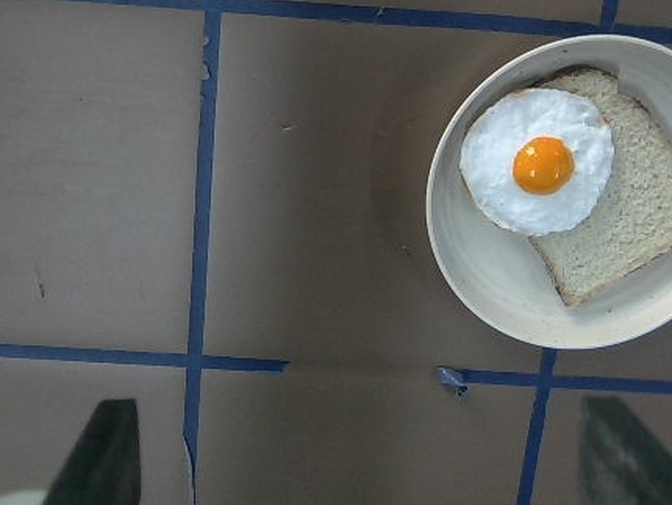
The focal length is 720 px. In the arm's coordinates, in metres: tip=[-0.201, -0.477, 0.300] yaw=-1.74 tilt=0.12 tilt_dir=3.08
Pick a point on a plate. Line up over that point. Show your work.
Plate: pixel (491, 265)
Going straight down, the gripper lands at: (309, 140)
Error right in the image ≈ 0.119 m
Error up in the image ≈ -0.083 m
Image right, in the arm's axes = (cos(yaw), sin(yaw)) = (cos(-1.74), sin(-1.74)) = (-0.168, -0.986)
Image up, in the arm's axes = (-sin(yaw), cos(yaw)) = (0.986, -0.168)
Move = error right × image right + error up × image up = 0.119 × (-0.168, -0.986) + (-0.083) × (0.986, -0.168) = (-0.102, -0.103) m
New position = tip + move = (-0.201, -0.477) + (-0.102, -0.103) = (-0.303, -0.580) m
Distance to move = √((-0.102)² + (-0.103)²) = 0.145 m
Lined up before moving (within 0.02 m)? 0.145 ≥ 0.02, so no
